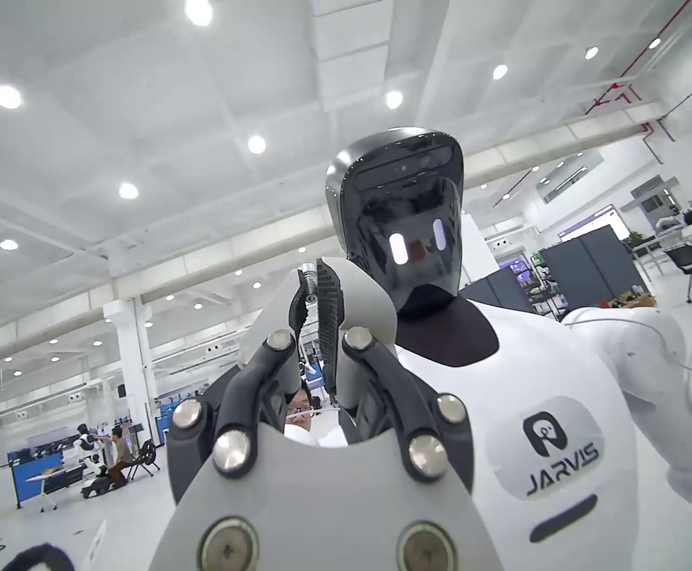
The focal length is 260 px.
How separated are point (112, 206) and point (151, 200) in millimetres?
521

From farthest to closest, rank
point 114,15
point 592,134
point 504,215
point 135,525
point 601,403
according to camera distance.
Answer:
1. point 504,215
2. point 592,134
3. point 135,525
4. point 114,15
5. point 601,403

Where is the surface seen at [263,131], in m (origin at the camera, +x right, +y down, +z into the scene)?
(-0.867, -1.867, 3.247)

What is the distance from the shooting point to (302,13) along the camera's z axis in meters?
2.270

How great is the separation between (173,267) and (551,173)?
26.673 ft

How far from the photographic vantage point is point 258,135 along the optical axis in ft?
10.790

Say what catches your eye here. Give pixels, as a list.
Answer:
- small silver bolt [307,271]

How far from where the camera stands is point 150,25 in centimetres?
207.6

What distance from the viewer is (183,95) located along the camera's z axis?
2666mm

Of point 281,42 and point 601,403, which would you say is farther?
point 281,42

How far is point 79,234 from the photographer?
12.618 feet

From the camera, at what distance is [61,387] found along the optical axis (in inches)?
229.96

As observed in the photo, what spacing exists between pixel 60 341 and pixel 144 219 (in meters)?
4.191

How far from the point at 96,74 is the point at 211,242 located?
9.202ft

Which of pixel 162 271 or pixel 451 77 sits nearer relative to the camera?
pixel 451 77

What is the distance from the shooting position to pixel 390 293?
1.056ft

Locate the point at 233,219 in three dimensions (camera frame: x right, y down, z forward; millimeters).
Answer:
(-1698, -1016, 4453)

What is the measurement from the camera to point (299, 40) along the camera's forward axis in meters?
2.475
